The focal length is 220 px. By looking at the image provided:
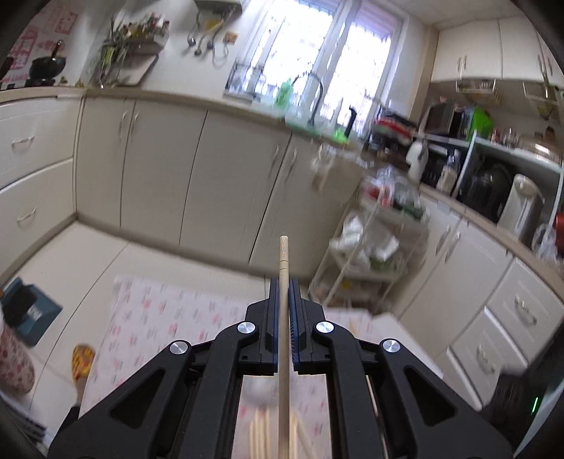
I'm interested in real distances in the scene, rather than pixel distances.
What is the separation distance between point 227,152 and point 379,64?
1568 mm

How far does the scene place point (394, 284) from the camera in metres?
1.07

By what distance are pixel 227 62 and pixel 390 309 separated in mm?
1850

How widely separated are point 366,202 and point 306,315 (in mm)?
838

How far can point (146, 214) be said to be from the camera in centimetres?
96.6

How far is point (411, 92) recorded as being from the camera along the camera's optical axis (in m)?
1.26

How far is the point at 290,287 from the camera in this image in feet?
0.38

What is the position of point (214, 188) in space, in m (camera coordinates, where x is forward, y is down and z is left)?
(0.948, -0.187, 0.300)

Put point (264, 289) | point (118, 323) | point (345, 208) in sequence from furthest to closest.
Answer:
point (264, 289)
point (345, 208)
point (118, 323)

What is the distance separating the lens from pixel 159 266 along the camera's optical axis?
97.1 centimetres

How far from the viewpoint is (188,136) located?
82.7 cm

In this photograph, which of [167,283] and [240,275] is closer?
[167,283]

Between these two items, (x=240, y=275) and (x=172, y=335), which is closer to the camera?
(x=172, y=335)

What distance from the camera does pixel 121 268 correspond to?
2.754 feet

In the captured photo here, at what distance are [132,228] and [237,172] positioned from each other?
673 mm

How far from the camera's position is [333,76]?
4.393 ft

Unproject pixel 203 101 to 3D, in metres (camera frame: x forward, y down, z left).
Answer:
(0.768, -0.546, 0.329)
